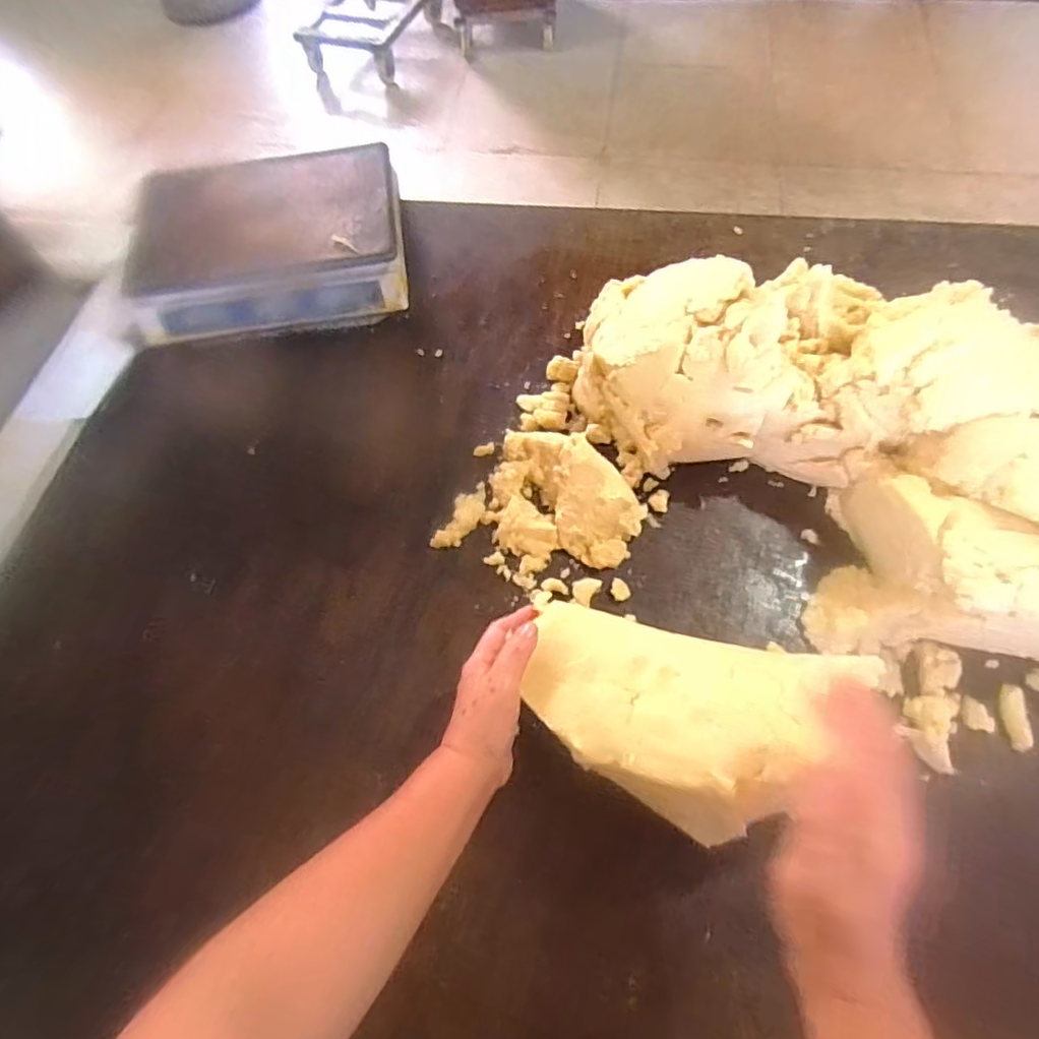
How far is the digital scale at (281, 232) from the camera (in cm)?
80.7
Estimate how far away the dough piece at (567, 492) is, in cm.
66.7
